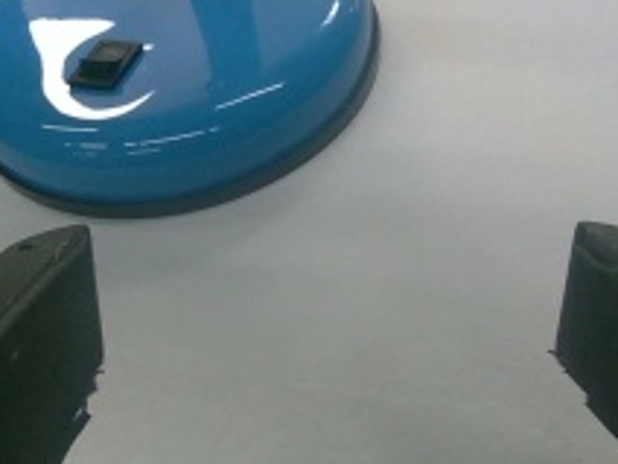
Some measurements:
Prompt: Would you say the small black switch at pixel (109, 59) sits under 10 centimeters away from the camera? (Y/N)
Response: N.

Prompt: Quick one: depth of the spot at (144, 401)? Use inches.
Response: The camera is 5.7 inches from the spot at (144, 401).

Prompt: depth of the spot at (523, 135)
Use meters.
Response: Close to 0.187 meters.

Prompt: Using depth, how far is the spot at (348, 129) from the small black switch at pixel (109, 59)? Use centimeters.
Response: It's about 7.4 centimeters.

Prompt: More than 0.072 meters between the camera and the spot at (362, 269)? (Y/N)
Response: Y.

